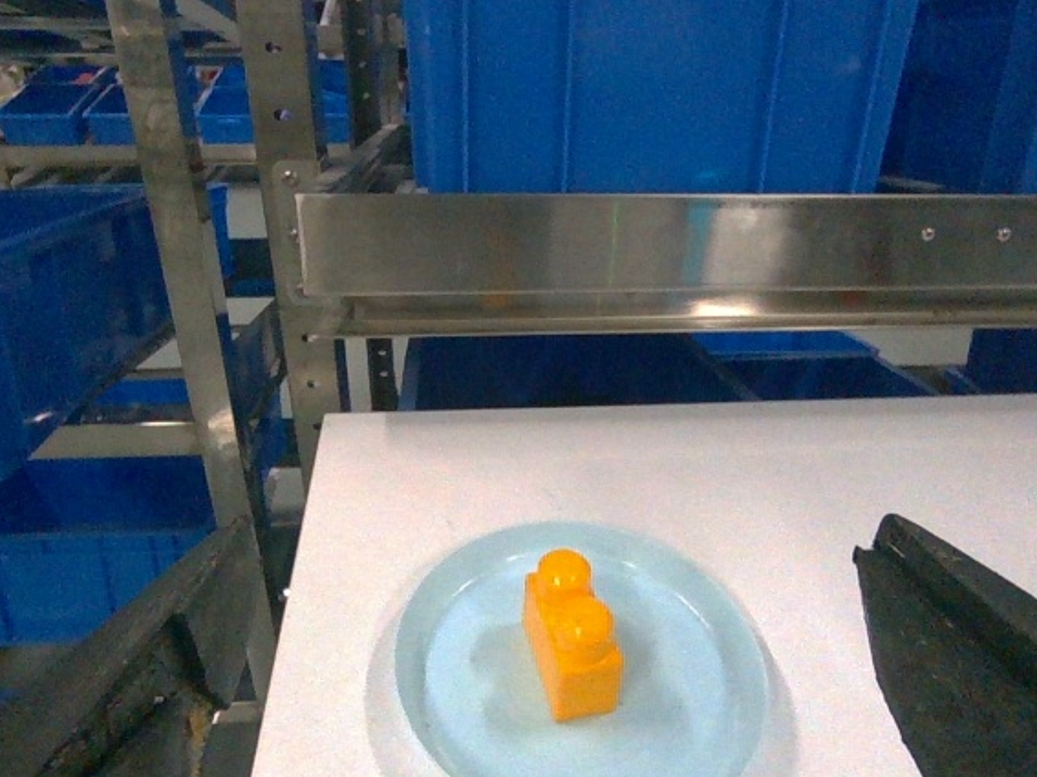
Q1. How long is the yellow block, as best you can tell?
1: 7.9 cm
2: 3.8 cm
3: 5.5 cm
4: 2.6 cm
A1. 1

